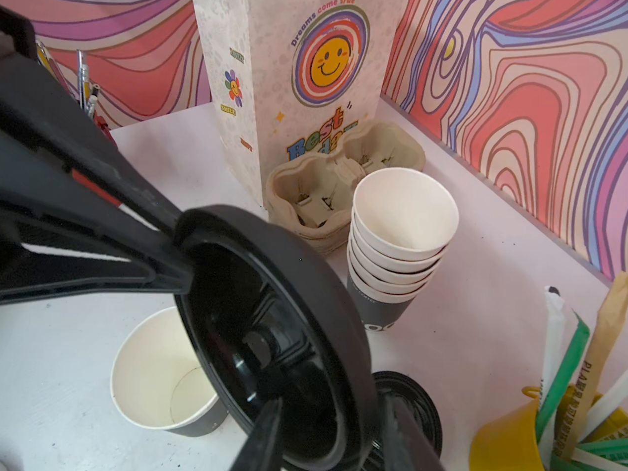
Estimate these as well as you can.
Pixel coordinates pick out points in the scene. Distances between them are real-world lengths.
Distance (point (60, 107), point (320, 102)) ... 14 in
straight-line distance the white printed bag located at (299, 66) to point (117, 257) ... 12 in
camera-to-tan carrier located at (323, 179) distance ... 17 in
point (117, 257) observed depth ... 5 in
